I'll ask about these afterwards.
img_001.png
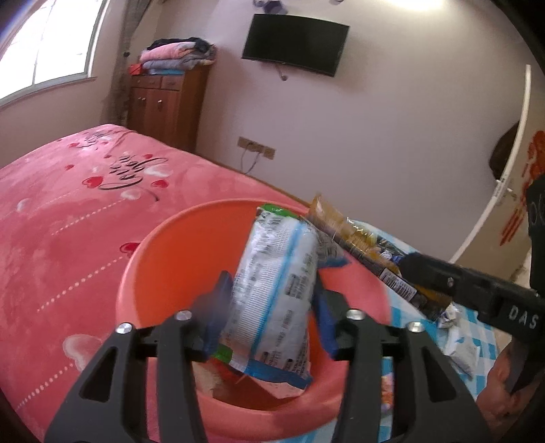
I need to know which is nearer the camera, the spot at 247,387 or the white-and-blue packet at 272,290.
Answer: the white-and-blue packet at 272,290
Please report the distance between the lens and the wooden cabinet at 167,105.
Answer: 57 inches
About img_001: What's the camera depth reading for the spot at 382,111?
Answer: 43 inches
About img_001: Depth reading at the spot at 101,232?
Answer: 15 inches
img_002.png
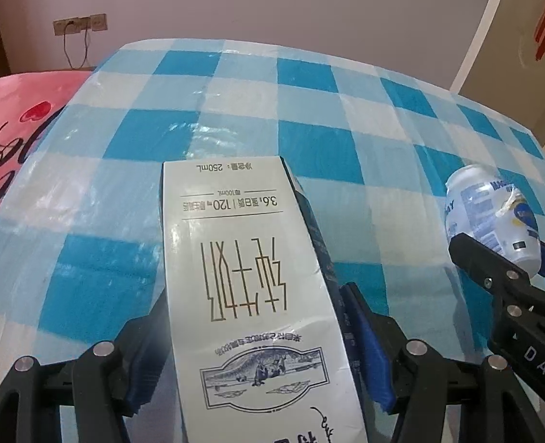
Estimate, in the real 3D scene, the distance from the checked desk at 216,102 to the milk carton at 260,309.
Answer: 7 inches
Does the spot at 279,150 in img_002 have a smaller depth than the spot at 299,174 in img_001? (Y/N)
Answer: Y
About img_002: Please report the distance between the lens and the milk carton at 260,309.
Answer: 4 inches
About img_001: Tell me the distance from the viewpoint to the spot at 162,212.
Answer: 20 inches
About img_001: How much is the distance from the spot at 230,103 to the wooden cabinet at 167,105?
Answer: 22 inches
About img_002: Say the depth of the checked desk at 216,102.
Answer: 8 inches
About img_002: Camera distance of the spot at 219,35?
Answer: 44 inches
